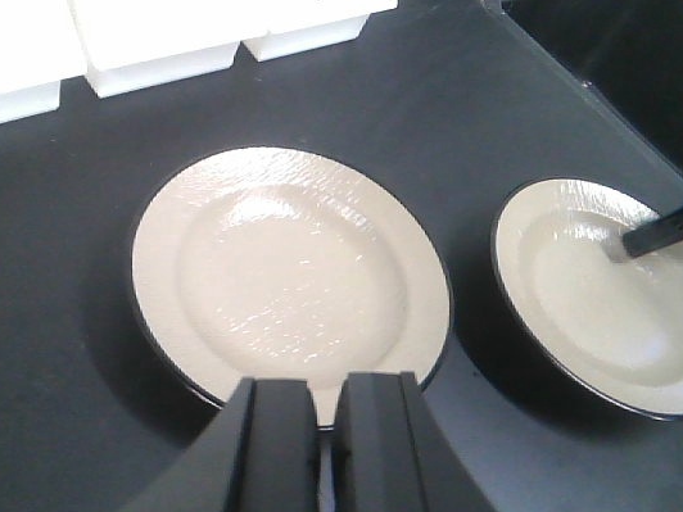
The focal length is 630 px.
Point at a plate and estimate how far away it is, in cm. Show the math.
Location: (281, 267)
Edges: (132, 252), (448, 315)
Span in pixels = √((448 - 132)² + (315 - 252)²) = 322 px
True span ≈ 20.6 cm
Depth = focal length × true span / span in pixels = 630 × 20.6 / 322 = 40.3 cm
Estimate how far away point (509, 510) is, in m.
0.431
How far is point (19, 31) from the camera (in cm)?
46.2
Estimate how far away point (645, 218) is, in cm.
57.7
